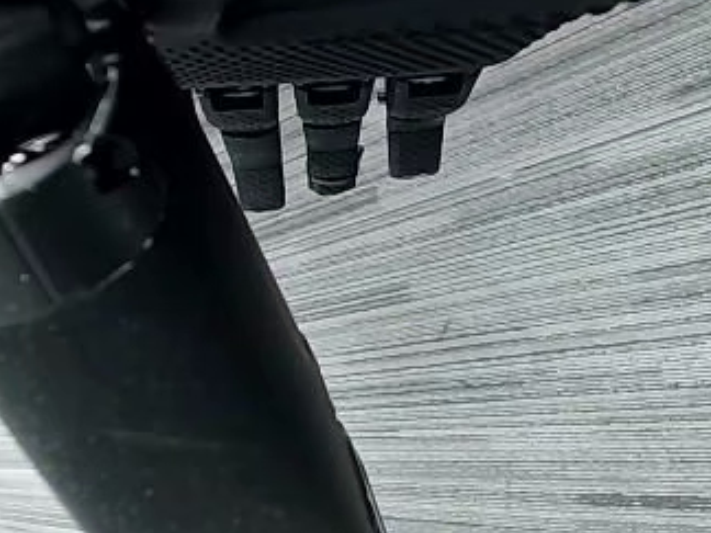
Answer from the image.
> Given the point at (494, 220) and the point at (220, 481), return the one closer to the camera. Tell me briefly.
the point at (220, 481)
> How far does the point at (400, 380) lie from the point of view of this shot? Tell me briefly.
The depth is 0.801 m.
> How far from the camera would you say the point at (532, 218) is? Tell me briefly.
It's roughly 0.713 m from the lens.
